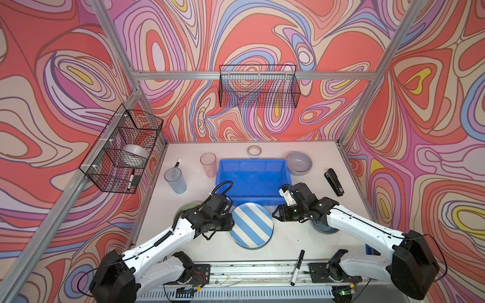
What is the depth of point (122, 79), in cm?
86.2
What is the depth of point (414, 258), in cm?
40.8
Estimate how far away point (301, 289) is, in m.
0.714
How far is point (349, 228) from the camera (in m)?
0.522
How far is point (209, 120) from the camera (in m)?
1.163
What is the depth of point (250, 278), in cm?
73.7
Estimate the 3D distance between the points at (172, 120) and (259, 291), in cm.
99.6
